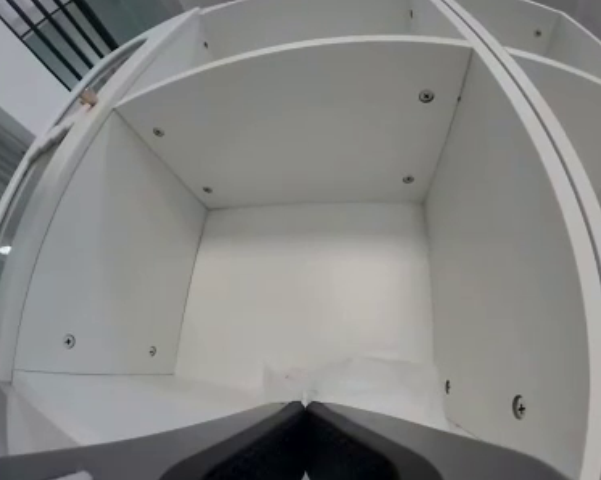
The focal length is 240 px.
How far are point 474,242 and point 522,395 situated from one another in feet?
0.440

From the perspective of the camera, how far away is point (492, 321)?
148 millimetres

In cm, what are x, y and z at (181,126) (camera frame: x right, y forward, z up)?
(-14.8, 28.1, 14.5)

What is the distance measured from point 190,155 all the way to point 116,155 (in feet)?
0.325

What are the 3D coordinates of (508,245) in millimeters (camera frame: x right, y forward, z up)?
(144, 138, 0)

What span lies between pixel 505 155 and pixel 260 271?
0.333m

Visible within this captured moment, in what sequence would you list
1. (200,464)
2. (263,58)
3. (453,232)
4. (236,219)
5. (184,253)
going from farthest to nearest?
1. (236,219)
2. (184,253)
3. (453,232)
4. (263,58)
5. (200,464)

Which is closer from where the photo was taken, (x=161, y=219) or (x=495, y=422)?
(x=495, y=422)

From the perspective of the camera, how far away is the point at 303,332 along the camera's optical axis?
32.0 centimetres

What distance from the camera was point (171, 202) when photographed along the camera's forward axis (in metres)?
0.360

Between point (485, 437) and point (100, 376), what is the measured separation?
0.399 meters

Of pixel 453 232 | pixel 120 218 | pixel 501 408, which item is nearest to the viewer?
pixel 501 408

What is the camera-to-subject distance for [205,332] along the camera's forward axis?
0.350 metres

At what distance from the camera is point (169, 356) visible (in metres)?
0.326

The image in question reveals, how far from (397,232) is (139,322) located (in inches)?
15.37

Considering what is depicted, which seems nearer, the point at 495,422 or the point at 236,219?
the point at 495,422

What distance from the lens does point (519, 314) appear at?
116mm

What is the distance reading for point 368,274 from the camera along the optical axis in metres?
0.336

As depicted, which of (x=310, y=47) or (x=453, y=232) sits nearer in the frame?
(x=310, y=47)

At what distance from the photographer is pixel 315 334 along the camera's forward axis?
0.315 m

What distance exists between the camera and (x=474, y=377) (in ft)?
0.515

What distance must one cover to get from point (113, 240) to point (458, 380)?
1.351ft

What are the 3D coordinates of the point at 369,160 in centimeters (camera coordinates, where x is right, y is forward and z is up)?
(8.9, 30.8, 10.5)
